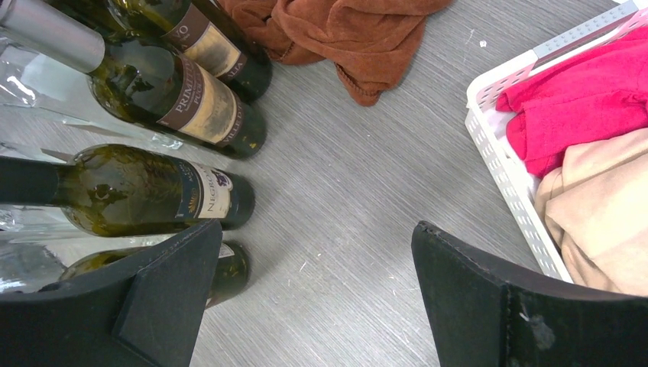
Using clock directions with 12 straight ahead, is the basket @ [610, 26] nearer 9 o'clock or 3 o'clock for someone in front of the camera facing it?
9 o'clock
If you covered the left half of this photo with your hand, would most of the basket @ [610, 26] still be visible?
Yes
